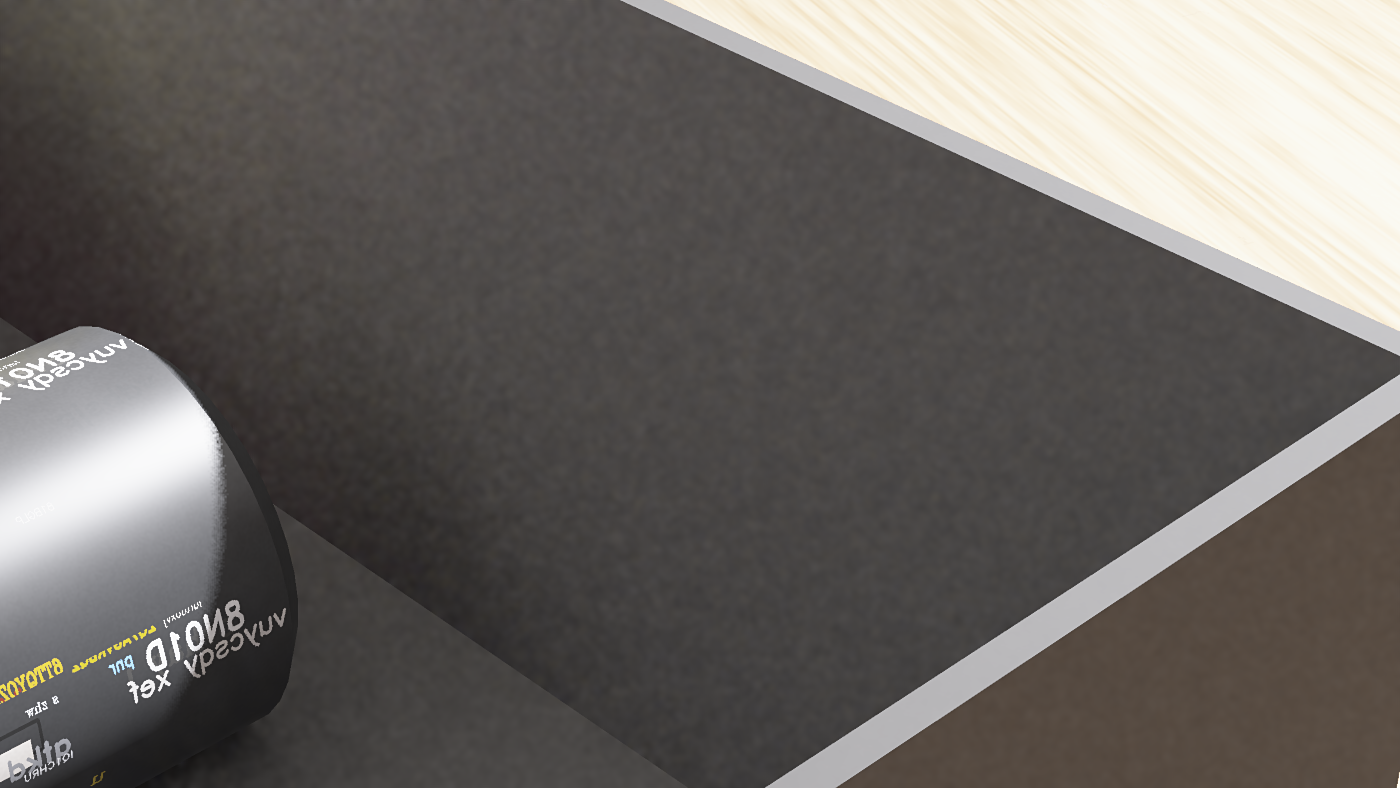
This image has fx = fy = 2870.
A string stretched from the surface at [481, 540] to the surface at [75, 661] would measure 10.6cm.
A straight line from the surface at [1138, 359] to the surface at [1125, 479] would be 2.2cm long.
Out of the surface at [657, 386] and the surface at [1341, 387], closest to the camera is the surface at [1341, 387].
The distance from the surface at [474, 504] to the surface at [1341, 387] is 23.1cm.
